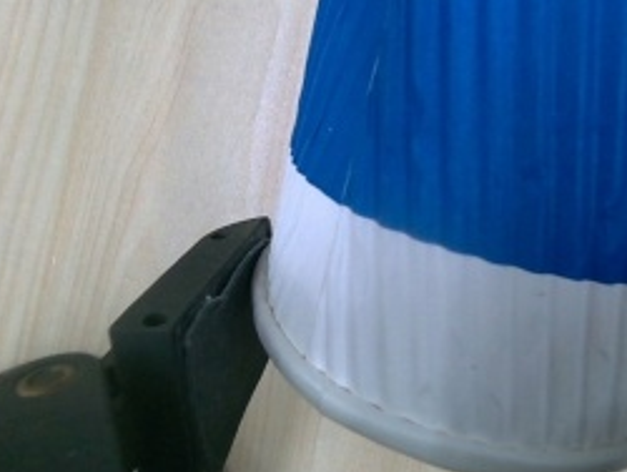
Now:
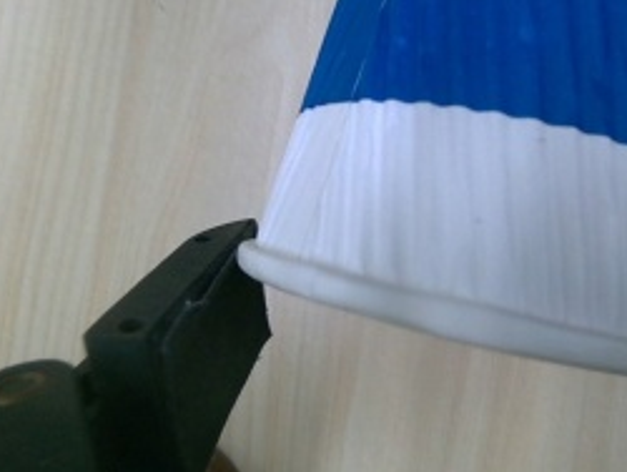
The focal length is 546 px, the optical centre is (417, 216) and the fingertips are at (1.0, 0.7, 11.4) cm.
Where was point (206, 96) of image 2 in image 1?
[195, 24]
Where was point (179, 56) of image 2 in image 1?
out of view
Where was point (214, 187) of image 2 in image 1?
[195, 123]
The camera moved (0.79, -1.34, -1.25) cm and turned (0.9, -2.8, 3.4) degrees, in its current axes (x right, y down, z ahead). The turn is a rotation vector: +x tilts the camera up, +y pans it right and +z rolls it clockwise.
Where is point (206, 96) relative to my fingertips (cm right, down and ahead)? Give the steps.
In image 1: (195, 24)
Lens distortion: small
Corrected for the turn = (195, 24) rotated by (-0.9, 2.8, -3.4) degrees = (216, 49)
Shift in y = 49 - 96 = -47 px
Pixels from centre = 49 - 216 = -167 px
Depth = (focal length * move down - pixels from centre * move ahead) / shift = (546 * (-1.34) - (-167) * (-1.25)) / (-47) = (-731.64 - 208.75) / (-47) = -940.39 / (-47) = 20.0 cm
Right of the camera = (x - centre x) * depth / focal length = (206 - 417) * 20.0 / 546 = -7.7 cm
Down from the camera = (y - centre y) * depth / focal length = (96 - 216) * 20.0 / 546 = -4.4 cm
Offset = (right, down, depth) - fingertips = (-7.7, -4.4, 20.0) - (1.0, 0.7, 11.4) = (-8.7, -5.1, 8.6) cm
Would the fingertips close on that exact spot? no
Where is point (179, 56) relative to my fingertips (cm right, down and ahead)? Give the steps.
In image 1: out of view, so can't triangulate
Depth by eye ~ 20.0 cm
Right of the camera = (x - centre x) * depth / focal length = (179 - 417) * 20.0 / 546 = -8.7 cm
Down from the camera = (y - centre y) * depth / focal length = (56 - 216) * 20.0 / 546 = -5.9 cm
Offset = (right, down, depth) - fingertips = (-8.7, -5.9, 20.0) - (1.0, 0.7, 11.4) = (-9.7, -6.6, 8.6) cm
Would the fingertips close on that exact spot? no
